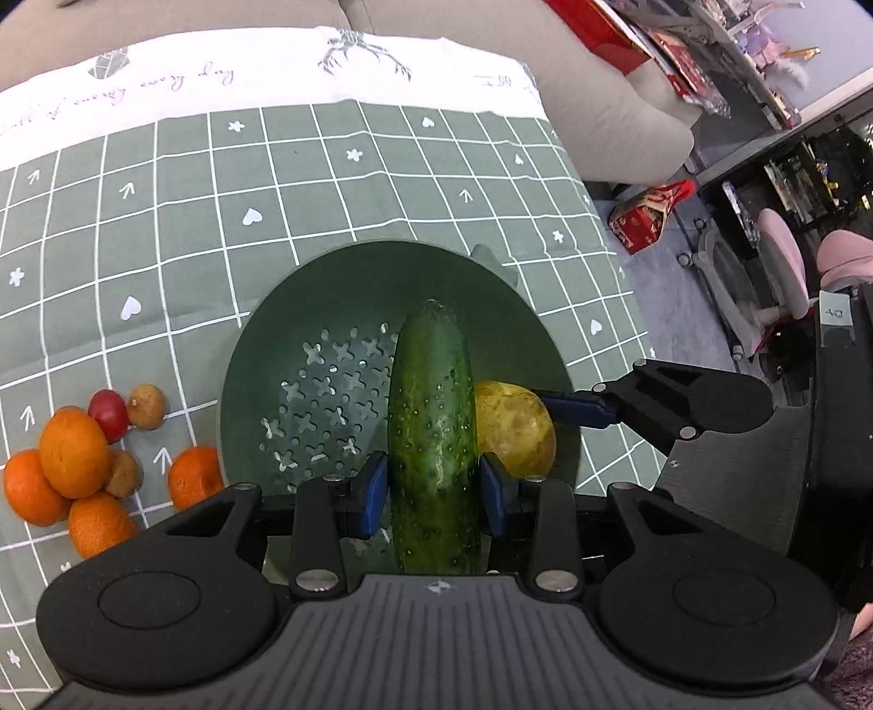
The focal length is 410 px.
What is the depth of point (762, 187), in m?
1.458
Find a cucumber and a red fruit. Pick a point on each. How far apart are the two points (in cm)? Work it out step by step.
Cucumber: pixel (431, 400), depth ~ 14.5 cm
Red fruit: pixel (107, 408), depth ~ 16.9 cm
Offset in the image plane ~ 18.1 cm
Depth offset = 16.9 - 14.5 = 2.4 cm
Straight-line distance = sqrt(offset in the image plane**2 + depth offset**2) = sqrt(18.1**2 + 2.4**2) = 18.3 cm
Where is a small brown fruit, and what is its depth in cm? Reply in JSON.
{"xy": [147, 405], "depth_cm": 18.1}
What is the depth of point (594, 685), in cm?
3.7
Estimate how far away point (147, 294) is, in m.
0.209
